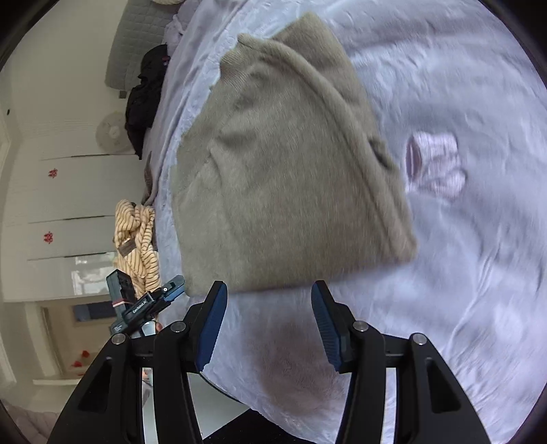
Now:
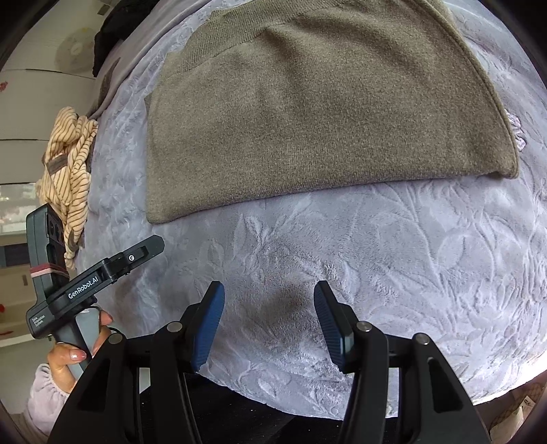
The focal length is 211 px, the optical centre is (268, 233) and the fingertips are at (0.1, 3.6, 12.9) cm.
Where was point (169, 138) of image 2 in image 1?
[188, 240]
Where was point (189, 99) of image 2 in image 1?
[190, 214]
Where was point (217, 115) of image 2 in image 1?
[205, 231]
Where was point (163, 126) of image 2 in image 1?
[184, 232]
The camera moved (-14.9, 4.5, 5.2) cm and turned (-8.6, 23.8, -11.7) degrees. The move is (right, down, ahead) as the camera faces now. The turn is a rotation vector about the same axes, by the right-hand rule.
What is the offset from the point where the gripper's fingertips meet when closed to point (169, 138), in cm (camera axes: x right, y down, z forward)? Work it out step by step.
Match in image 1: (188, 240)
Lens distortion: too large to triangulate
Depth ≈ 22.2 cm
Right of the camera ≈ -12.3 cm
Down from the camera ≈ -11.9 cm
Offset = (right, down, depth) - fingertips = (-12.3, -11.9, 22.2) - (0.1, 3.6, 12.9) = (-12.4, -15.5, 9.3) cm
Between the fingers? no
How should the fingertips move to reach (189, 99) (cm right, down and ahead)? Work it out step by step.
Match in image 1: (190, 214)
Lens distortion: too large to triangulate
Depth ≈ 20.1 cm
Right of the camera ≈ -9.5 cm
Down from the camera ≈ -16.1 cm
Offset = (right, down, depth) - fingertips = (-9.5, -16.1, 20.1) - (0.1, 3.6, 12.9) = (-9.6, -19.7, 7.2) cm
Between the fingers? no
